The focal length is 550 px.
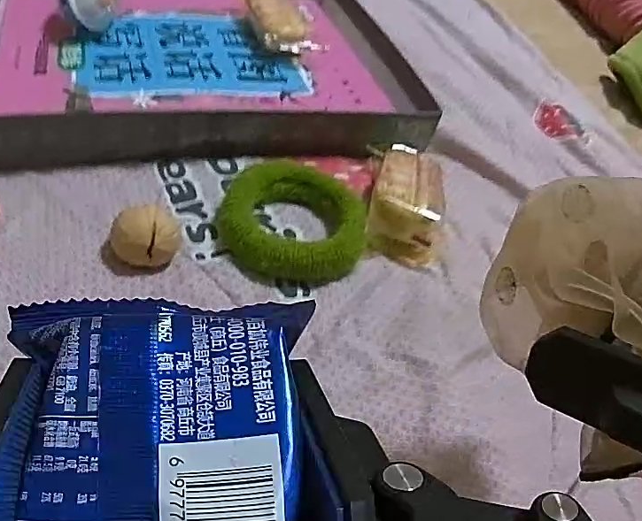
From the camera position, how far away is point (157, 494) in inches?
3.43

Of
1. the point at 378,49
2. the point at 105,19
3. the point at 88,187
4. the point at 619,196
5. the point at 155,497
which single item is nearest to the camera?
the point at 155,497

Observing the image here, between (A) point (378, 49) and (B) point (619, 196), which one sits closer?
(B) point (619, 196)

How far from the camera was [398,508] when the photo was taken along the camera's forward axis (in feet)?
0.262

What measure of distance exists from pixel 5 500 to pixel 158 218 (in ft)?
0.591

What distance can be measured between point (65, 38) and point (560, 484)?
1.422 ft

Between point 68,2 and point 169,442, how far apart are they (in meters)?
0.362

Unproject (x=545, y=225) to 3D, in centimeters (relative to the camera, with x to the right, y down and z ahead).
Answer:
(5.4, -0.7, 12.3)

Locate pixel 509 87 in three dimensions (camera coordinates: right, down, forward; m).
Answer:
(0.189, -0.158, 0.487)

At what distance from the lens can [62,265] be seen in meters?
0.236

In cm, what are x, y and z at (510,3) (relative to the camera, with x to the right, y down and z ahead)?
(29.8, -35.4, 70.2)

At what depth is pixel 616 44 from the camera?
2.470 ft

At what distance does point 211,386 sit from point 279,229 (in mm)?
193

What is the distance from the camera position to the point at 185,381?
0.100 metres

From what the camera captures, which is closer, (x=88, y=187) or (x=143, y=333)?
(x=143, y=333)

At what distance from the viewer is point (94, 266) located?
0.241 m

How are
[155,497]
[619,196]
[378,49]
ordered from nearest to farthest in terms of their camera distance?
1. [155,497]
2. [619,196]
3. [378,49]

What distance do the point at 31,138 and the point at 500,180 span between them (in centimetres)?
30.6

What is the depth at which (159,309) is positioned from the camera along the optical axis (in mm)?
110

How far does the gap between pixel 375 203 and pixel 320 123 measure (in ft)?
0.249

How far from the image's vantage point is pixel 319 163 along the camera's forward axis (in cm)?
34.4

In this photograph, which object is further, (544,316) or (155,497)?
(544,316)

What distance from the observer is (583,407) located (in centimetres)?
11.6
